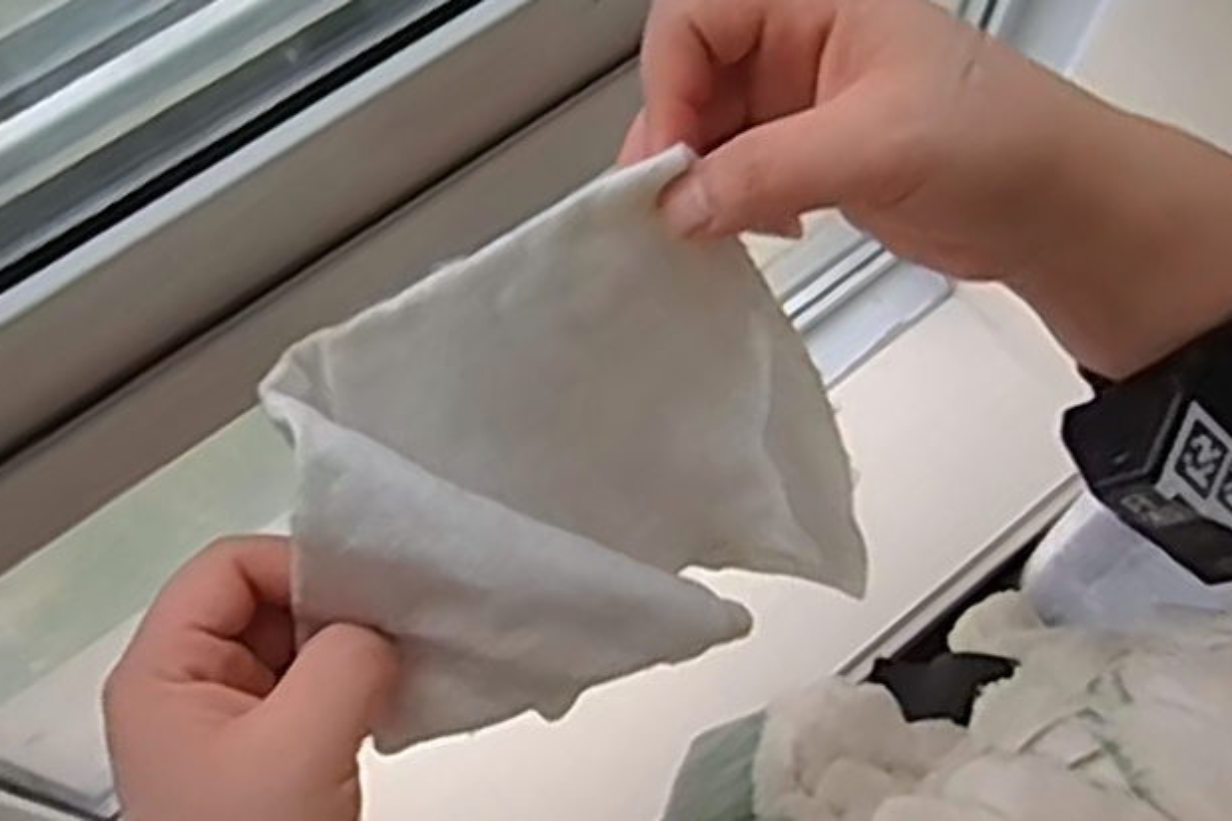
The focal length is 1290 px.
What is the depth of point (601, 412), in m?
0.333
